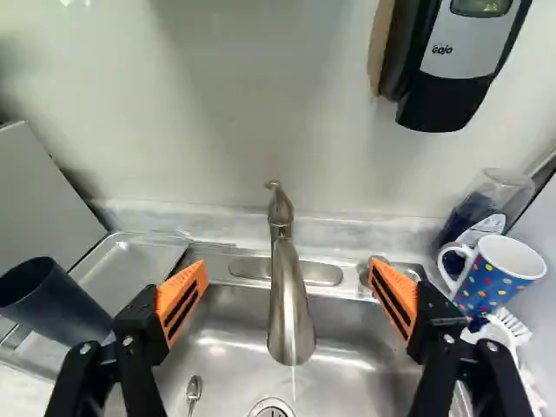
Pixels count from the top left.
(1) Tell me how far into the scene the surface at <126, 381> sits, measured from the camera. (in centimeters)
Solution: Somewhere near 8.6 cm.
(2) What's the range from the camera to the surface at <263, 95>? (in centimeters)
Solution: Roughly 34.5 cm from the viewpoint.
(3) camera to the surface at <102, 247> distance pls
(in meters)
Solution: That's 0.522 m.
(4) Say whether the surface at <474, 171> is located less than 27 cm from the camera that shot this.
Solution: No.
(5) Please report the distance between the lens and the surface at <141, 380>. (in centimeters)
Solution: 8.7 cm.
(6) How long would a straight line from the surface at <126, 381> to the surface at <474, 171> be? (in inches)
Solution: Estimated: 20.9 in.
